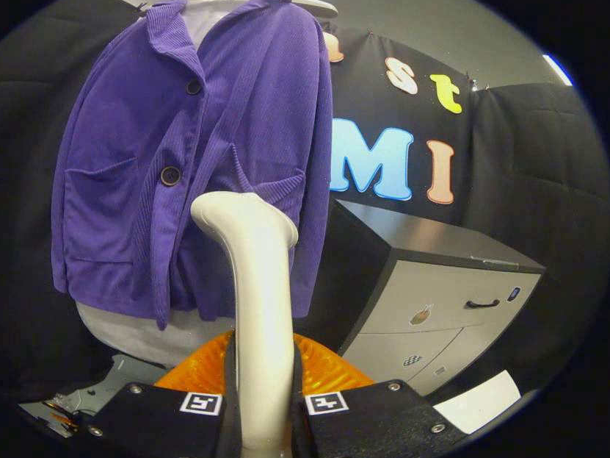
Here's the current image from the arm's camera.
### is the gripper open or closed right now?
it's closed around the handle of a white object.

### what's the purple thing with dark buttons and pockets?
a purple jacket or cardigan

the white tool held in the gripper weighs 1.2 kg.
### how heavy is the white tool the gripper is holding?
1.2 kg

### Would you say the jacket at (197, 155) or the garment steamer at (260, 310) is farther from the camera?
The jacket.

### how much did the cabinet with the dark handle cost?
i can't tell its price from the photo.

### i need the depth for the surface at (288, 64)
23.7 centimeters.

### Order the spot at (139, 331) and the drawer cabinet at (432, 302) by distance to the camera: which is closest?
The spot at (139, 331).

